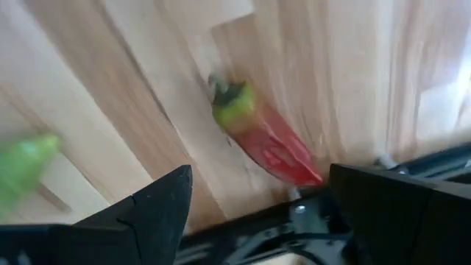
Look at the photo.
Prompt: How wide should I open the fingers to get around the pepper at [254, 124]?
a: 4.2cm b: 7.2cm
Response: a

